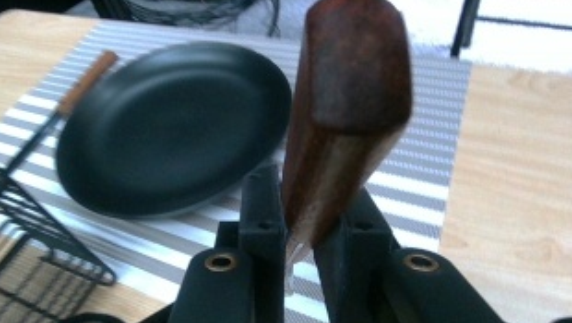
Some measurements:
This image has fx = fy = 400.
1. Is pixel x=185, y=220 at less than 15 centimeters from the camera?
No.
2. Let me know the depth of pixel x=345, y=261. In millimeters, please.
~76 millimeters.
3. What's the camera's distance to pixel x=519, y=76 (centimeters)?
~36.1 centimeters.
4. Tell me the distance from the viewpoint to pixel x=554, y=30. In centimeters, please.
~130.7 centimeters.
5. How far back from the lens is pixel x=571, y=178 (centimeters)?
~29.2 centimeters.
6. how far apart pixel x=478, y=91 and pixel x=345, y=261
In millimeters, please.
~328 millimeters.
